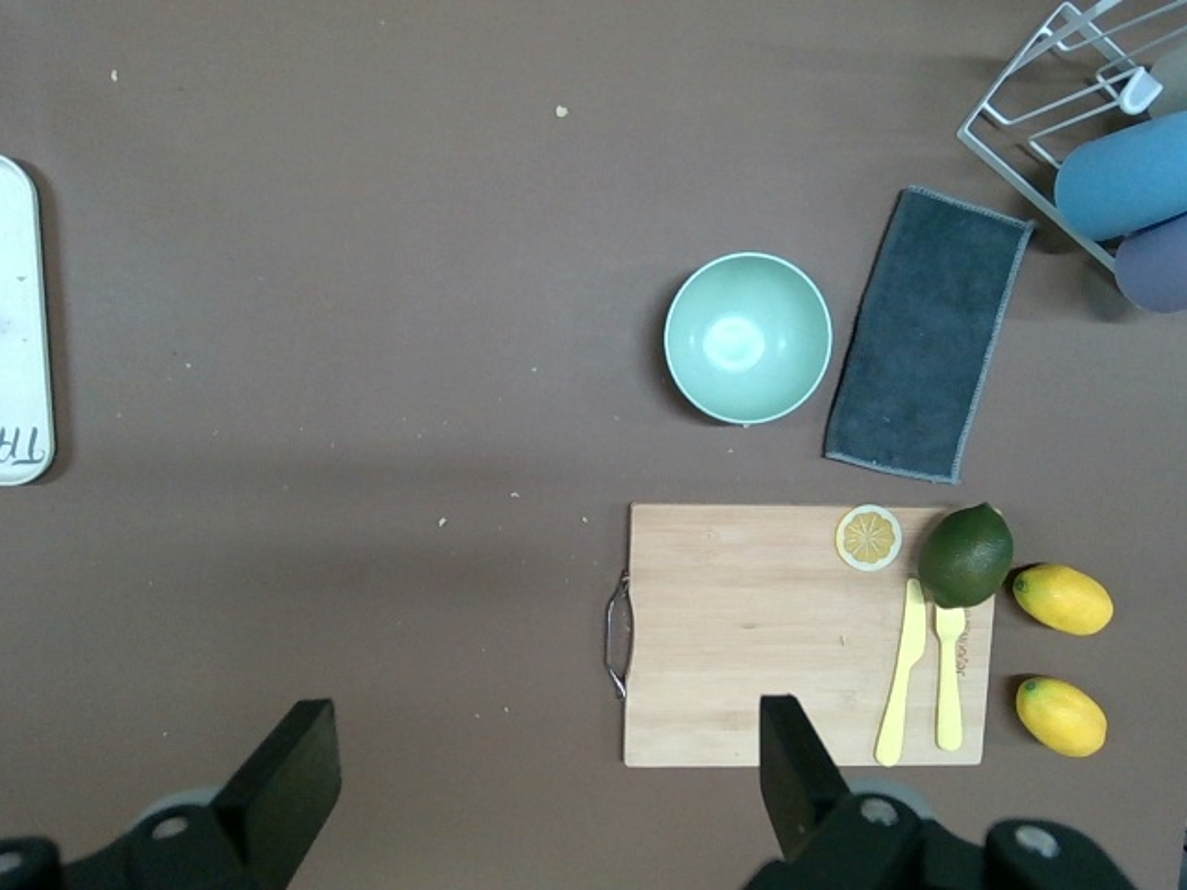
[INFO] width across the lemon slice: 5.8 cm
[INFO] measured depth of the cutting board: 62.5 cm
